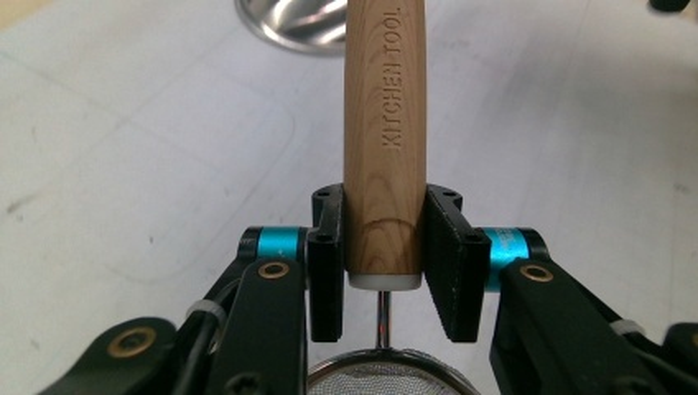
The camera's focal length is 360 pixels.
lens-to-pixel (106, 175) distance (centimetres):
21.1
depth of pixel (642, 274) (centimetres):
21.8
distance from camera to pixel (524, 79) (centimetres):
29.3
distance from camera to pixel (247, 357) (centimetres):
4.7
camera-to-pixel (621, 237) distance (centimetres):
22.9
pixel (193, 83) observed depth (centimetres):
25.2
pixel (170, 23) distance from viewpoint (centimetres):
28.0
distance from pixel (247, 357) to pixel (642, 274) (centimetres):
26.0
